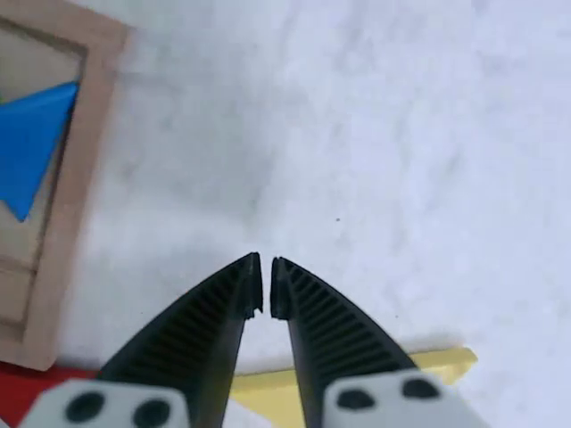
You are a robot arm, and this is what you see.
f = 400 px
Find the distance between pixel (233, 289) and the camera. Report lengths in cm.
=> 11.1cm
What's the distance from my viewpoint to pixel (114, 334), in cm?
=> 15.3cm
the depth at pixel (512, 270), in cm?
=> 14.7cm
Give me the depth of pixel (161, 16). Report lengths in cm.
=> 12.2cm
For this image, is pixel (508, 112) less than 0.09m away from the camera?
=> nope
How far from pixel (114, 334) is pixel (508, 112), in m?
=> 0.160m
